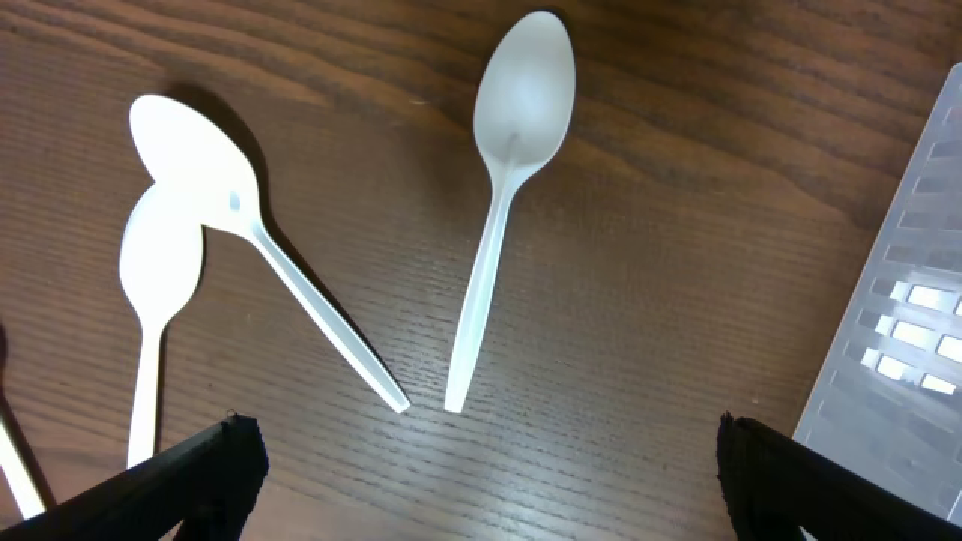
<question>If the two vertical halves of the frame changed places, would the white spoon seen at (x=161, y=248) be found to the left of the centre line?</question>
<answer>no</answer>
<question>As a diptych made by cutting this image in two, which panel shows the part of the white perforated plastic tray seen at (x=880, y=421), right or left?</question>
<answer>right</answer>
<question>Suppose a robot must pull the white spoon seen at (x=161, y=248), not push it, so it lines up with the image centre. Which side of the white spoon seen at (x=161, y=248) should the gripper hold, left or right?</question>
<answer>right</answer>
